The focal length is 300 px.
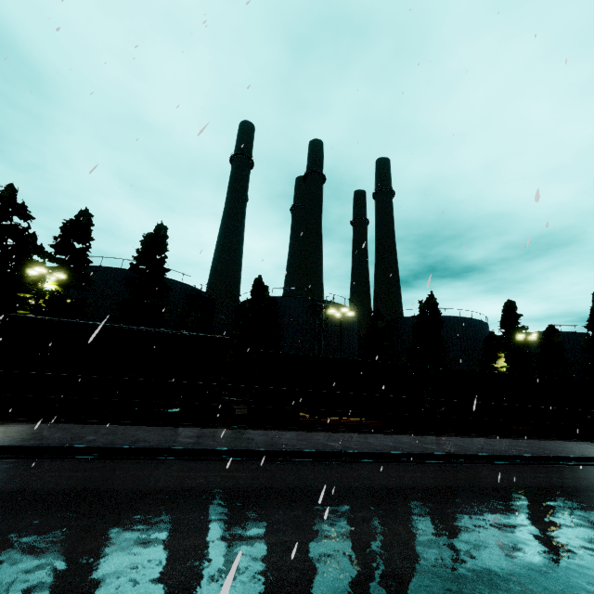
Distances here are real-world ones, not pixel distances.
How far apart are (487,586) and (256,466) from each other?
659cm

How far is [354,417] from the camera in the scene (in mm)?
18422

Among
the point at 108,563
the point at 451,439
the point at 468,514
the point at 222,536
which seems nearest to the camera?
the point at 108,563

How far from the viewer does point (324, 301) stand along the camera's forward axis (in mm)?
37594

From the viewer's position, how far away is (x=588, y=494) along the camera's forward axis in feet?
27.6

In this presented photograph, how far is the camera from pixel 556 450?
15.0 m

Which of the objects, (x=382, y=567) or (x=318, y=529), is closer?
(x=382, y=567)

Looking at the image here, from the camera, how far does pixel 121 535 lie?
4.46m

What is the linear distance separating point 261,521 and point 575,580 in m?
4.63

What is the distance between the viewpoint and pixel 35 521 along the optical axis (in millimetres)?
4750

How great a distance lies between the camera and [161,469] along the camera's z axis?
8.12 m

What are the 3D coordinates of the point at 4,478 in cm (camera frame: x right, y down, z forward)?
(-652, 404, 662)

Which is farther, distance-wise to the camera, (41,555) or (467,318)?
(467,318)

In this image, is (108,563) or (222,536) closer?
(108,563)

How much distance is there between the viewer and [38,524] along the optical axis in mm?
4637

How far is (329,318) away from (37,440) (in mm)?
30752

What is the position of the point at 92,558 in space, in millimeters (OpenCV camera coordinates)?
(-2661, 3397, 3861)

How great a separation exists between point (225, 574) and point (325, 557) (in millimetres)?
1436

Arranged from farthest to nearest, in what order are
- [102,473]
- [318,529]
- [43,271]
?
[43,271] → [102,473] → [318,529]

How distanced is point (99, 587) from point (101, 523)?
5.94 ft

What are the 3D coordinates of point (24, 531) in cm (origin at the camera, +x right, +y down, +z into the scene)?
(-405, 349, 442)

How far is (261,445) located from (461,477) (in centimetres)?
672

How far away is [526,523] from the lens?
19.5ft
